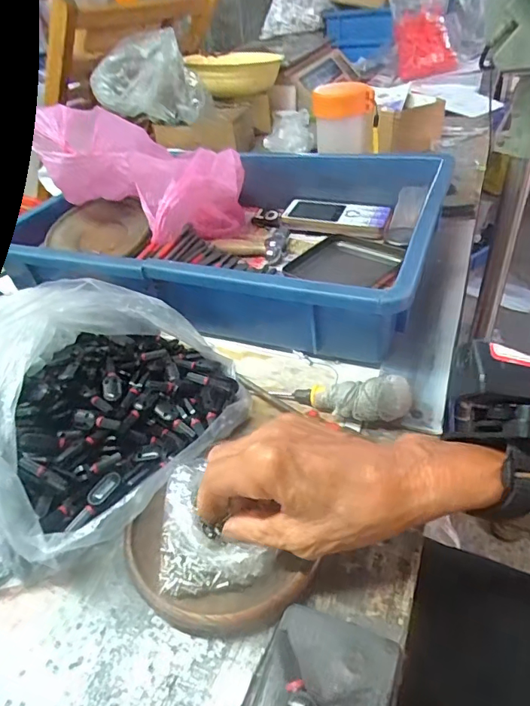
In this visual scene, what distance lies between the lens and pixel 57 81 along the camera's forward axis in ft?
2.873

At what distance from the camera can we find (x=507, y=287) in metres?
1.536

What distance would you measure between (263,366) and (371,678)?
242 millimetres

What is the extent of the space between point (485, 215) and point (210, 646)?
174.4cm

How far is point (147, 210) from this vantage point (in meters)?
0.454

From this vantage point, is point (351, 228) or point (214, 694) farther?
point (351, 228)

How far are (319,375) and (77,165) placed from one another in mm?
302

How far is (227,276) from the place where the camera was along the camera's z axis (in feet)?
1.221

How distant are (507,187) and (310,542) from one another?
0.709m

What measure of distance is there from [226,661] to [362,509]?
0.338ft

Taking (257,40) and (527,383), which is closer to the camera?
(527,383)

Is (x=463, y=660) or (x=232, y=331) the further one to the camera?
(x=232, y=331)

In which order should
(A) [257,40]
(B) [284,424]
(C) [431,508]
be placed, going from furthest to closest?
(A) [257,40] > (B) [284,424] > (C) [431,508]

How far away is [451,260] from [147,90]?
0.537 metres

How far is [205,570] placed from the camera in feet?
0.835

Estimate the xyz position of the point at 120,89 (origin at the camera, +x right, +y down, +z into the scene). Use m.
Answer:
(-0.221, -0.402, 0.735)

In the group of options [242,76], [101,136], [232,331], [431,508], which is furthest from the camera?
[242,76]

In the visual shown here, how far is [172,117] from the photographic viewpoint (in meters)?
0.775

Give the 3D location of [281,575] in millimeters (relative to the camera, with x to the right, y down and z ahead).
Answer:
(9, 119, 257)

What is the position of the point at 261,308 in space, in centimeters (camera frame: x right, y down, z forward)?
(-0.3, -3.5, 38.5)

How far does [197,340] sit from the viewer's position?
38.4cm

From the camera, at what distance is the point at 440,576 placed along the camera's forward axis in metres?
0.312

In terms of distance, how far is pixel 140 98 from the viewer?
0.736 m
